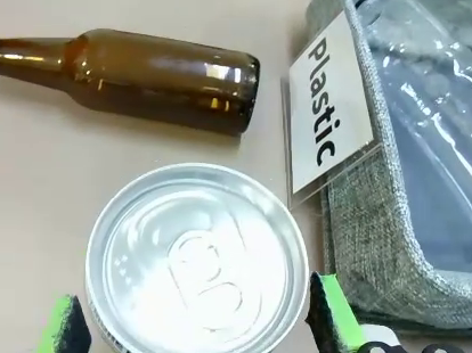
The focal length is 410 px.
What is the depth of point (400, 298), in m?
0.163
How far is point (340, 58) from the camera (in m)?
0.233
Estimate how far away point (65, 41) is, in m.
0.249
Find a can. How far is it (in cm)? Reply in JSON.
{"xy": [197, 259], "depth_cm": 9.7}
